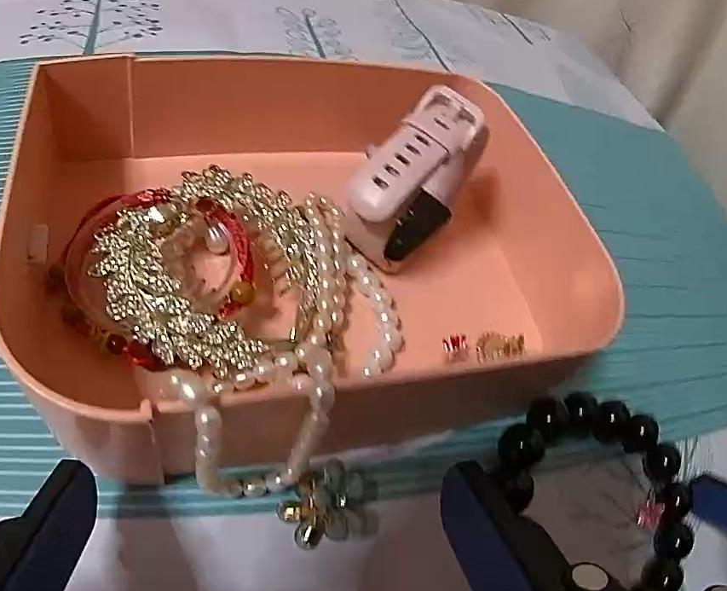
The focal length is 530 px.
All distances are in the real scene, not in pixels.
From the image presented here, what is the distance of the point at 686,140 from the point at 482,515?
1.365ft

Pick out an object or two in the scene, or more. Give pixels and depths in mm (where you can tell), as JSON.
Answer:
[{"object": "pink tray", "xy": [590, 299], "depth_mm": 162}, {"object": "pearl necklace", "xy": [257, 436]}, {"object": "black bead bracelet", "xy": [598, 436]}, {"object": "pink watch", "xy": [411, 180], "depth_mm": 146}, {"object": "pearl pendant", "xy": [325, 512], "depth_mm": 130}]

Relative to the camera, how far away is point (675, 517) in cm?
15.2

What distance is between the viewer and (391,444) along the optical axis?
0.150 m

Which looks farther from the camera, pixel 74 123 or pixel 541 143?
pixel 541 143

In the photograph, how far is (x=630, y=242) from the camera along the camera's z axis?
0.250 metres

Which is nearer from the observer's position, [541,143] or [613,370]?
[613,370]

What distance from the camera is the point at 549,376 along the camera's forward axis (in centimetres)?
14.0

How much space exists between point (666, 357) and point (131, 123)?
9.55 inches

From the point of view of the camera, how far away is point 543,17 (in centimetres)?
48.4

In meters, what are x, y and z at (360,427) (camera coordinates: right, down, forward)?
(0.000, 0.033, 0.128)

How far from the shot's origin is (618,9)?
40.0cm

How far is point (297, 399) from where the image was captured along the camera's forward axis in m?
0.101

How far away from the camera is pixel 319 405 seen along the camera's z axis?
0.342ft

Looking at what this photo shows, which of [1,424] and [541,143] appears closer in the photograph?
[1,424]

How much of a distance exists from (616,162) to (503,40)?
13.7 cm

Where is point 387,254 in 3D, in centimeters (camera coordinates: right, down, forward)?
(0.8, -1.4, 17.7)

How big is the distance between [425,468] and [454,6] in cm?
37.7
